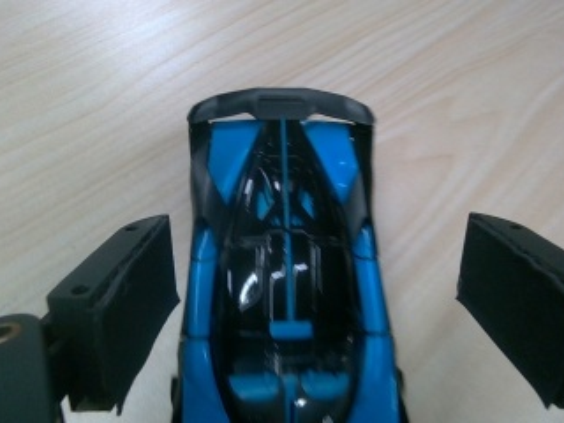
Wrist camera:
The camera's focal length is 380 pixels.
[request] Which one is more distant from the lens: the blue toy car @ (286,291) or the surface at (32,32)?
a: the blue toy car @ (286,291)
b: the surface at (32,32)
[reply] b
[request] What distance is there between the surface at (295,97) and the blue toy car @ (286,291)?
a: 10 centimetres
b: 16 centimetres
c: 7 centimetres
[reply] c
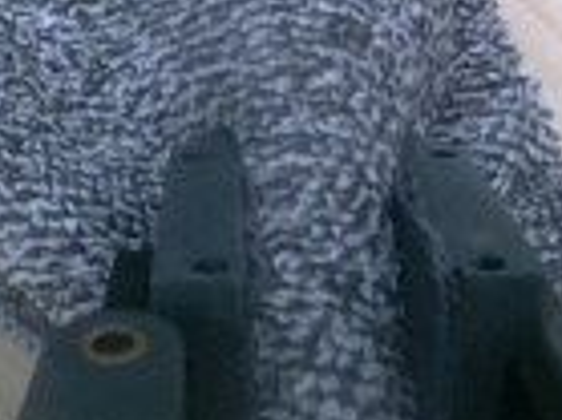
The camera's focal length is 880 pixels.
[request] What distance is there between the surface at (147,183) and the surface at (143,111) in centimeters?
[reply] 1 centimetre
